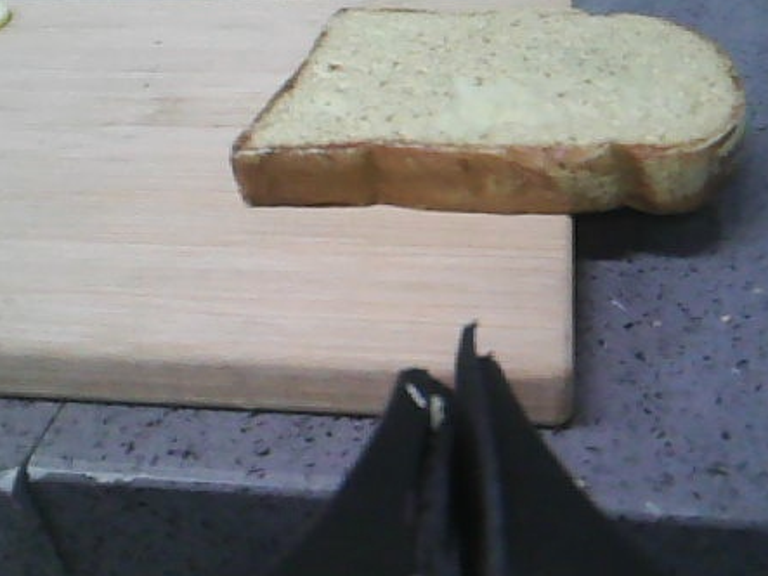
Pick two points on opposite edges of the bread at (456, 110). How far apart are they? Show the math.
Physical span: about 13.9 cm
Edge pixels: (264, 109), (744, 113)
Span in pixels = sqrt((744 - 264)^2 + (113 - 109)^2) = 480 px
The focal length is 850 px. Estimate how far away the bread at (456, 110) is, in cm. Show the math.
Depth = focal length * physical span / span in pixels = 850 * 13.9 / 480 = 24.6 cm
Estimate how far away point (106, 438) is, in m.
0.193
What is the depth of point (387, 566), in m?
0.070
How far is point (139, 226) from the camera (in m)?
0.239
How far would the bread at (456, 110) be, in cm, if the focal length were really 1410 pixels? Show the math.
Depth = focal length * physical span / span in pixels = 1410 * 13.9 / 480 = 40.8 cm
